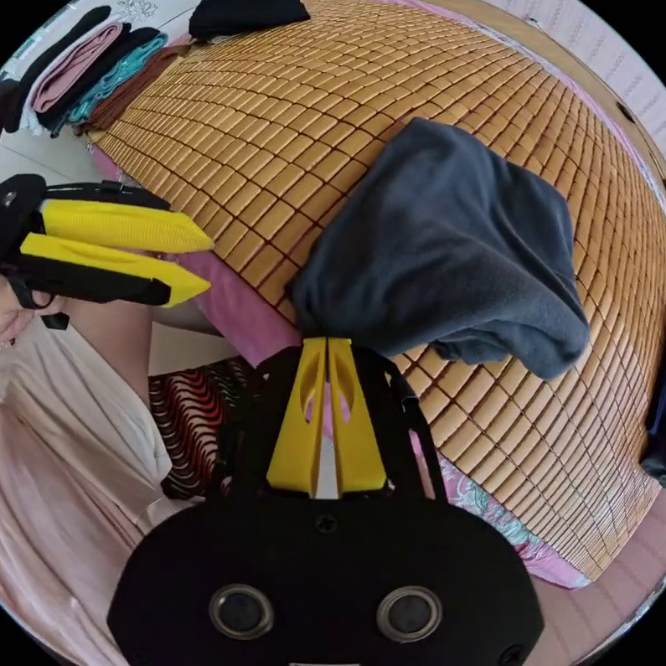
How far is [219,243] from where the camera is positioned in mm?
248

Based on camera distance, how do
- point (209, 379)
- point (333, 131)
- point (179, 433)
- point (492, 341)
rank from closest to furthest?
point (492, 341) → point (333, 131) → point (179, 433) → point (209, 379)

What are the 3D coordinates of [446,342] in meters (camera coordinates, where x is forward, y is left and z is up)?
(0.203, -0.105, -0.008)

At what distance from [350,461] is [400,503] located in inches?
0.79

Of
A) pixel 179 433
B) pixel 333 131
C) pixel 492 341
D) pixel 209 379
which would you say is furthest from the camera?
pixel 209 379

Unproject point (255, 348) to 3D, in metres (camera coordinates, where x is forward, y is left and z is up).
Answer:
(0.257, 0.088, -0.018)

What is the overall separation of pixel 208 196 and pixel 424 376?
0.334 m

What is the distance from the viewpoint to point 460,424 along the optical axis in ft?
0.684

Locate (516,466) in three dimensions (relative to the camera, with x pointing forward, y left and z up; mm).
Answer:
(196, -214, -151)

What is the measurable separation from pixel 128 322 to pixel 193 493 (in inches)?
10.14

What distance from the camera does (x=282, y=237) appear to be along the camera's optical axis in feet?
0.777

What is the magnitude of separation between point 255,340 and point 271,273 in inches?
3.00

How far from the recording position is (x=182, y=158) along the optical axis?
0.260 meters

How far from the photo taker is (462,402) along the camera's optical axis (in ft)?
0.686

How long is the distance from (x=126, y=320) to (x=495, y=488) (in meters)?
0.496

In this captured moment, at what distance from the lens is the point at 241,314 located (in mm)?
255

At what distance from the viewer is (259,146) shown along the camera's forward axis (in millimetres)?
243

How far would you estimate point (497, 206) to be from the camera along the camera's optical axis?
0.200 m

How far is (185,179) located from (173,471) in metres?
0.423

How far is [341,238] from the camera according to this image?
21.6 cm

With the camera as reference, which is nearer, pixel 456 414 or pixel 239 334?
pixel 456 414

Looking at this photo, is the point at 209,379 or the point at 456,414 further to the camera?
the point at 209,379

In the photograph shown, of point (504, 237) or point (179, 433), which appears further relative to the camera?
point (179, 433)
